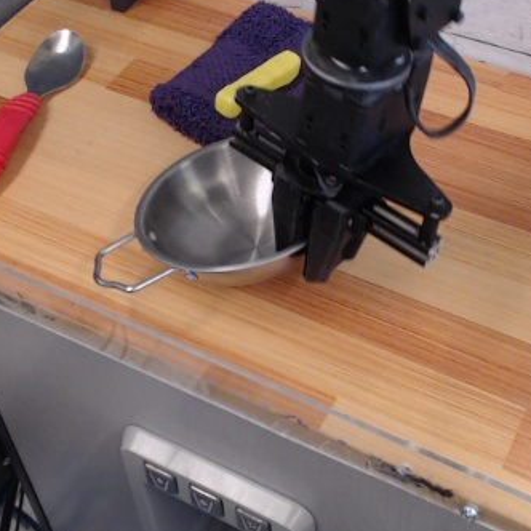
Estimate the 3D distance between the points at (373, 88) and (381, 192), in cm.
4.5
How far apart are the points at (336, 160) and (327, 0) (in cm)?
6.5
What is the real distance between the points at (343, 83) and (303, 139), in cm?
4.5
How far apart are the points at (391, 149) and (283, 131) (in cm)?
4.3
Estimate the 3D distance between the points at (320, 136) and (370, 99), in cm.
2.9
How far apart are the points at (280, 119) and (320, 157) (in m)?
0.026
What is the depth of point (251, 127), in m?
0.408
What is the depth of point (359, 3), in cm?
32.3
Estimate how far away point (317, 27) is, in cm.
34.1
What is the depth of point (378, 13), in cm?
32.0
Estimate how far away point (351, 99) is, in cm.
34.7
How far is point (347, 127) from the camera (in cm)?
35.5
